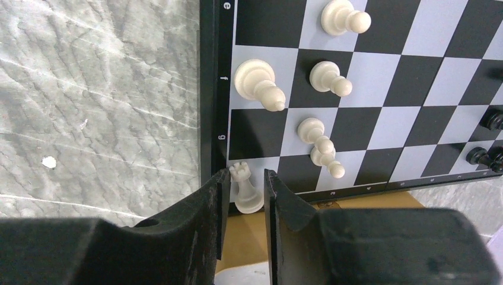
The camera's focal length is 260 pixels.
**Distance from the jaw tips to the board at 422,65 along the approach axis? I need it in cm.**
5.0

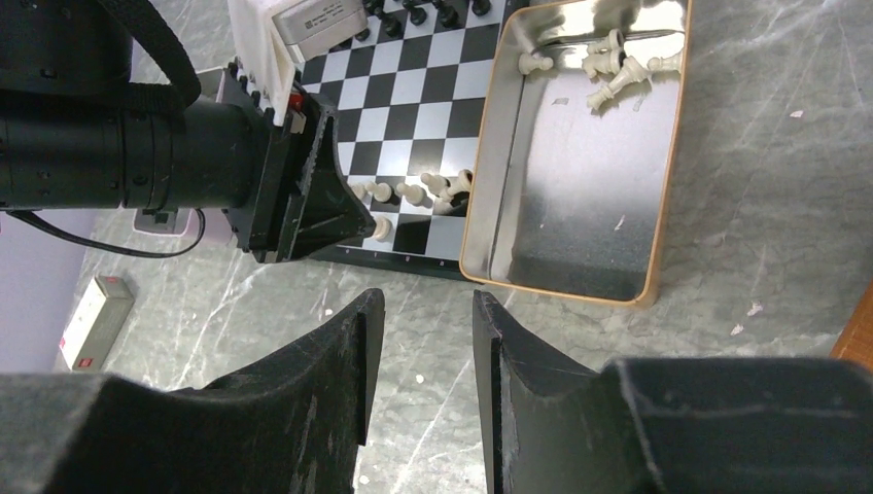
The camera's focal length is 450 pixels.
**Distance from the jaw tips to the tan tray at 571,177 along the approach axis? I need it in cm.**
15.8

